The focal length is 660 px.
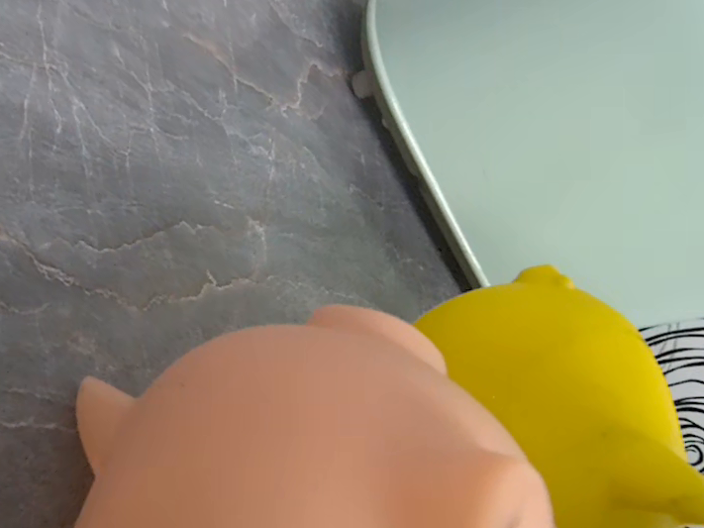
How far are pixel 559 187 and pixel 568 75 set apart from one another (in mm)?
55

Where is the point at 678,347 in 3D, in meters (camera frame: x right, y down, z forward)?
(0.339, 0.085, 0.896)

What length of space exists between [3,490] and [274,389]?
7.5cm

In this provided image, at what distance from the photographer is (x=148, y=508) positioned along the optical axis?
0.117 m

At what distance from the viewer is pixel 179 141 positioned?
0.235 meters

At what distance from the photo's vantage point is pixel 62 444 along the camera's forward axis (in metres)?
0.163

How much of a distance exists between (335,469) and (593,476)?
16.7 centimetres

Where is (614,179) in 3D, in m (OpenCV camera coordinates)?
(0.114, -0.038, 0.365)

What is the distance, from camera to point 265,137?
28.9 cm

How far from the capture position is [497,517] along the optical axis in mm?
107

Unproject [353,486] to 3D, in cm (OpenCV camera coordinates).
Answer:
(-0.1, 3.3, 11.3)

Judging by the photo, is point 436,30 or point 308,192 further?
point 436,30

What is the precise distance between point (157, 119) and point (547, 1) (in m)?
0.187

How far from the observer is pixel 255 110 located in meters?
0.286

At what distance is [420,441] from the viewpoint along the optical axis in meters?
0.119

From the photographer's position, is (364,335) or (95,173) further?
(95,173)

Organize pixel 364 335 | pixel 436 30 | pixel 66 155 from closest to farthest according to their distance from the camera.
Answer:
pixel 364 335, pixel 66 155, pixel 436 30

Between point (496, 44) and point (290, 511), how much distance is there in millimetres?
272

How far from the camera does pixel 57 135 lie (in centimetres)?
18.3

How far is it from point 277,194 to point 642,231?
0.189 metres

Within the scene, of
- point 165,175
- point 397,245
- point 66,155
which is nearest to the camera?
point 66,155

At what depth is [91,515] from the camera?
12.5 cm

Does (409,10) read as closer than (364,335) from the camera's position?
No
